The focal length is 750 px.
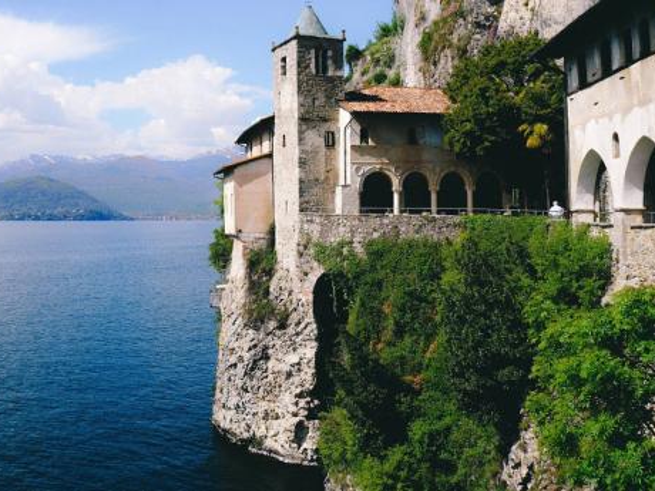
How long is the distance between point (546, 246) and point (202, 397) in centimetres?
3033

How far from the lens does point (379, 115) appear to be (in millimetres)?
45105

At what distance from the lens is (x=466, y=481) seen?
32.4m

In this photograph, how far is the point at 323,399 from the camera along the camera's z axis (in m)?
43.8

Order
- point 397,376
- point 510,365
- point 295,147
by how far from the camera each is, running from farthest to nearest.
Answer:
point 295,147
point 397,376
point 510,365

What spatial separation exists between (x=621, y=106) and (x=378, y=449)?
1876 centimetres

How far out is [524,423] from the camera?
30464 mm

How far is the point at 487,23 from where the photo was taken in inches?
2221

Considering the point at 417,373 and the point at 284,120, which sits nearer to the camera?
the point at 417,373

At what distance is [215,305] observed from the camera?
5734 cm

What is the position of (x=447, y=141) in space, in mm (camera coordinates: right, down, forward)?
(7112, -6164, 44882)

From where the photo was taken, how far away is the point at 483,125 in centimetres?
4313

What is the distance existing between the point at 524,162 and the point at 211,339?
37861 millimetres

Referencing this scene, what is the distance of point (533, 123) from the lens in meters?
42.2

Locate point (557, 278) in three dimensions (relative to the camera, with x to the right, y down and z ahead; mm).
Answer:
(9343, 1335, 31059)

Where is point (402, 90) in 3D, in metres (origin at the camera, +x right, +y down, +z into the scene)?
(4.79, -9.99, 48.58)

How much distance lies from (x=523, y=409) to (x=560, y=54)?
1713cm

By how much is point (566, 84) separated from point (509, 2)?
18134 mm

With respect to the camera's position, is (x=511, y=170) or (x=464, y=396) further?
(x=511, y=170)

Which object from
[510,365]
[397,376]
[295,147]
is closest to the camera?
[510,365]

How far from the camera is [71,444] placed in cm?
4443

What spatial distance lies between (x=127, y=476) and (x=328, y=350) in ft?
43.5
